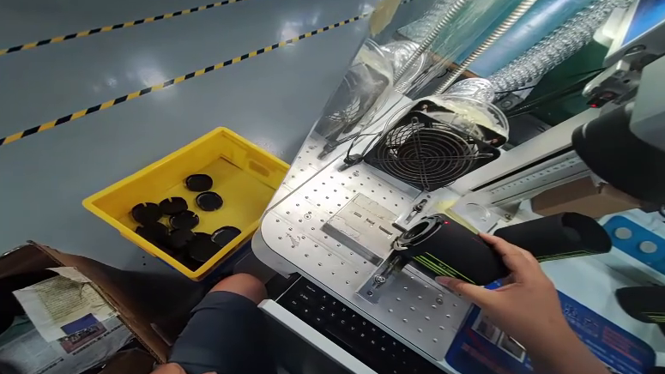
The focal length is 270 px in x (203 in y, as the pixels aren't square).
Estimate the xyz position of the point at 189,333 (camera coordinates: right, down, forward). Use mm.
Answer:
(-263, 364, 426)

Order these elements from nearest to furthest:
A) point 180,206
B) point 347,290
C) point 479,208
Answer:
1. point 347,290
2. point 479,208
3. point 180,206

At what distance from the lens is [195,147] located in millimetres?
734

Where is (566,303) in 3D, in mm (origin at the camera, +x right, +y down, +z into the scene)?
(398, 275, 547)

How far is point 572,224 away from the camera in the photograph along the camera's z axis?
51.8cm

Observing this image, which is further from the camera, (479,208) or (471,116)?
(479,208)

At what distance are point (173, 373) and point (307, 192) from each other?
426 millimetres

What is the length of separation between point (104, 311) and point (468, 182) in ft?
2.487

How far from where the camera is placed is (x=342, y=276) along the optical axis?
0.387 m

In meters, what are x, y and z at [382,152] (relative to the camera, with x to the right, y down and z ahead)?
(0.081, -0.077, 0.533)

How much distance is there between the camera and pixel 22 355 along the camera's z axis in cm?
41.8

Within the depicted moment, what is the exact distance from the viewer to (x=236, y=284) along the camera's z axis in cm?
55.5

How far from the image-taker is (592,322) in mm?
540

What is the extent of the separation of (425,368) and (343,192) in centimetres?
37.6

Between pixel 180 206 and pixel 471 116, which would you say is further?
pixel 180 206

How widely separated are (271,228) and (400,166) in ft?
0.920

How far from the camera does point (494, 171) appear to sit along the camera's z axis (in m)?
0.615

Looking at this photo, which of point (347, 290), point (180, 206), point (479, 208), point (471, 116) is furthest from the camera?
point (180, 206)

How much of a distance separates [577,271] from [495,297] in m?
0.384

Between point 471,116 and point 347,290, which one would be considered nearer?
point 347,290

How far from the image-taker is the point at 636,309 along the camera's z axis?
59.8 cm

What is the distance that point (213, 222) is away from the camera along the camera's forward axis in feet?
2.476

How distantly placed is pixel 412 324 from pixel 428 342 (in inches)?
1.32
